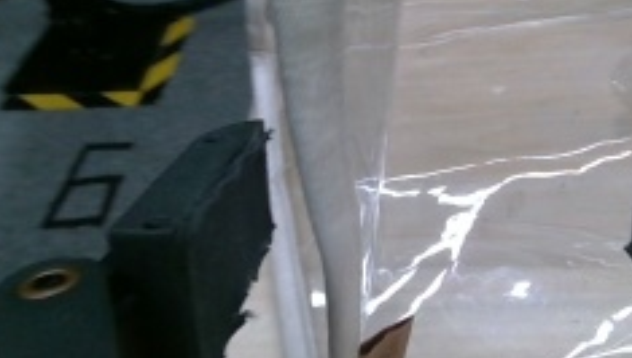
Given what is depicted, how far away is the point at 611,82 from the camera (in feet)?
0.868

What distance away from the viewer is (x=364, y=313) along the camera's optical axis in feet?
0.662

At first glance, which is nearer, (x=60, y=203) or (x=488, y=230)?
(x=488, y=230)

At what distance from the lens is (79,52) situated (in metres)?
1.470

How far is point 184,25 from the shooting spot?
151.5cm

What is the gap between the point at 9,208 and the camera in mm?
1173

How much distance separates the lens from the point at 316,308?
206 mm

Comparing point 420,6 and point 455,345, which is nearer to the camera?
point 455,345

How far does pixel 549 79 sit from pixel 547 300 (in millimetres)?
123

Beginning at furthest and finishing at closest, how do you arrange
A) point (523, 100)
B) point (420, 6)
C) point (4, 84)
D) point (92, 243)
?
point (4, 84) > point (92, 243) > point (420, 6) > point (523, 100)

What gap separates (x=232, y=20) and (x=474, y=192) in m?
1.371

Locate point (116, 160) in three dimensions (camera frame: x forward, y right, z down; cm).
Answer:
(122.2, -38.5, -4.0)

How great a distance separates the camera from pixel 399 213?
0.745 feet

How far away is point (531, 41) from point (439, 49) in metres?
0.050

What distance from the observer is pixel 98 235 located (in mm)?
1099

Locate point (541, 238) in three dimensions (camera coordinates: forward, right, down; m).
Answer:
(0.212, 0.085, 0.022)

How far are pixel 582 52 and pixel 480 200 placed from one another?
11.8 centimetres

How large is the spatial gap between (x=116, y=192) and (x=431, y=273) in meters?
1.036

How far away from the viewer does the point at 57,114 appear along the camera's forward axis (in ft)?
4.396

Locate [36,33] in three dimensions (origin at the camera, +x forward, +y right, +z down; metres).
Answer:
(1.563, -0.697, -0.371)

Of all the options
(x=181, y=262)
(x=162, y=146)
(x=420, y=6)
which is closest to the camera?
(x=181, y=262)

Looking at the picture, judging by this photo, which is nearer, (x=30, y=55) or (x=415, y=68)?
(x=415, y=68)

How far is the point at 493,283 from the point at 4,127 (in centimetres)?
134.7
